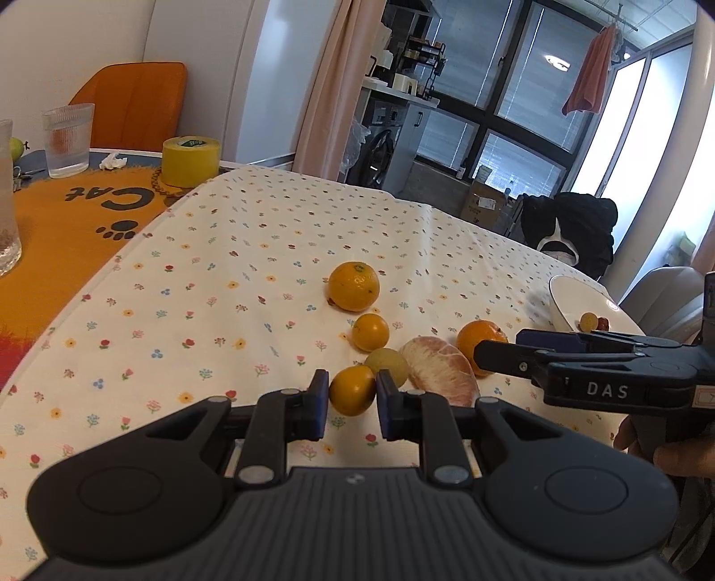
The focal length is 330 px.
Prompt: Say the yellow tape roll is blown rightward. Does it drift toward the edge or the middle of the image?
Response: The middle

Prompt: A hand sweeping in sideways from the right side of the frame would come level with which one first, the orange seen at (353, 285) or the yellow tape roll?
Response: The orange

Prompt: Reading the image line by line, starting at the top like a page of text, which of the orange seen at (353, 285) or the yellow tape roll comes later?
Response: The orange

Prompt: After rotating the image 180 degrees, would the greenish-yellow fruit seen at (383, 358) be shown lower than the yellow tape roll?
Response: No

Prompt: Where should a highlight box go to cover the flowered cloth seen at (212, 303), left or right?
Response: Left

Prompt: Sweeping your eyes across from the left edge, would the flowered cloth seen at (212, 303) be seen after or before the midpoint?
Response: Before

